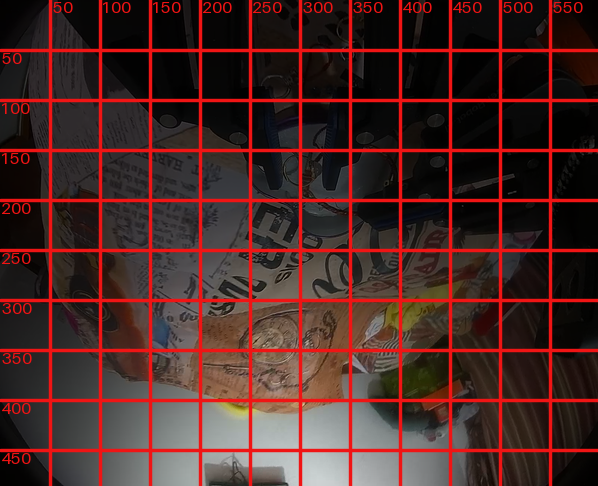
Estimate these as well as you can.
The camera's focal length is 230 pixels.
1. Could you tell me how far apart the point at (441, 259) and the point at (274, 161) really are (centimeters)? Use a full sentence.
A straight line from the point at (441, 259) to the point at (274, 161) would be 26.3 cm long.
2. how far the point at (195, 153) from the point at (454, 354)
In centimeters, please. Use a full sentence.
distance from the point at (195, 153) to the point at (454, 354) is roughly 187.2 cm
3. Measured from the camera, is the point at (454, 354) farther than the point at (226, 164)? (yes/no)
yes
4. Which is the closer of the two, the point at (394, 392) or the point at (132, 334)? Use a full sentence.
Of the two, the point at (394, 392) and the point at (132, 334), the one nearest the camera is the point at (132, 334).
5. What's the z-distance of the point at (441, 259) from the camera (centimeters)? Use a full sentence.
The z-distance from the camera to the point at (441, 259) is 26.6 cm.
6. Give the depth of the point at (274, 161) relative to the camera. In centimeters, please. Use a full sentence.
From the lens, the point at (274, 161) is about 9.6 cm away.
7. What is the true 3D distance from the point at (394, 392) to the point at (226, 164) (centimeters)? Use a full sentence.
The actual distance between the point at (394, 392) and the point at (226, 164) is close to 170.8 cm.
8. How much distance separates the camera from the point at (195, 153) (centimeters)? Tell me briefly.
The point at (195, 153) sits 15.3 cm from the camera.
